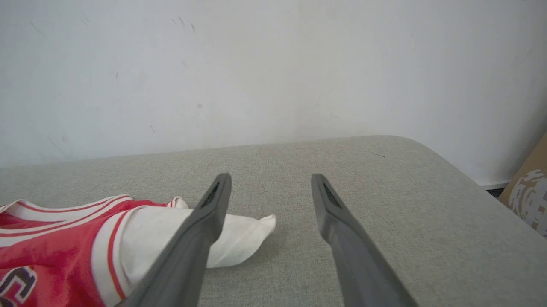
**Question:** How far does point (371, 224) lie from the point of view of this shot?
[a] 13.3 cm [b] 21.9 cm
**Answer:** b

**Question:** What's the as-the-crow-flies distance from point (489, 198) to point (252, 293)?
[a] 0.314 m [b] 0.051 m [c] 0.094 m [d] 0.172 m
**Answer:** a

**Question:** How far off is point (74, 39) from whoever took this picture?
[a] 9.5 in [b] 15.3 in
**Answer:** b

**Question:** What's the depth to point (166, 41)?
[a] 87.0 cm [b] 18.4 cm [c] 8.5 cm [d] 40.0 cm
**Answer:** d

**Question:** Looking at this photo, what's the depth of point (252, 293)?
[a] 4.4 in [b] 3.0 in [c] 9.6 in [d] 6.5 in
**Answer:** d

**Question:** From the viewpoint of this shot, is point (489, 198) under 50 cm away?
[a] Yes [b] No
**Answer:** a

